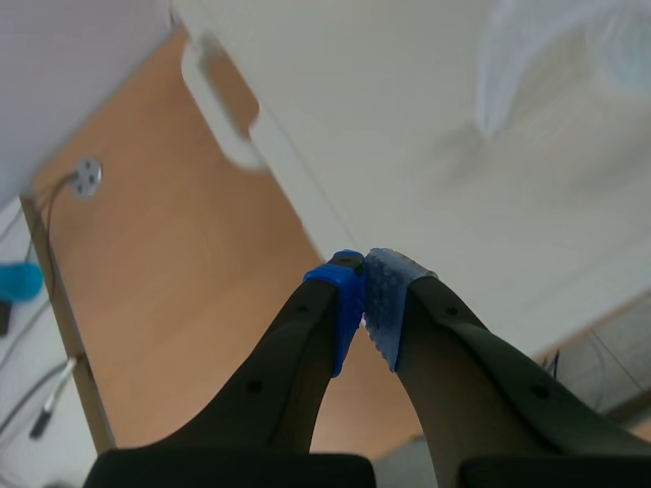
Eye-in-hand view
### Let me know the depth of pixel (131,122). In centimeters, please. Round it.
roughly 66 centimetres

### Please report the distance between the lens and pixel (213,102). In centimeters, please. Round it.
roughly 32 centimetres

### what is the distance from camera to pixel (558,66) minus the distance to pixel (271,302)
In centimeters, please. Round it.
roughly -28 centimetres

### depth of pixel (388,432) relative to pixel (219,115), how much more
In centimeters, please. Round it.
roughly 11 centimetres

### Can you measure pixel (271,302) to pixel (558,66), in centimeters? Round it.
roughly 39 centimetres

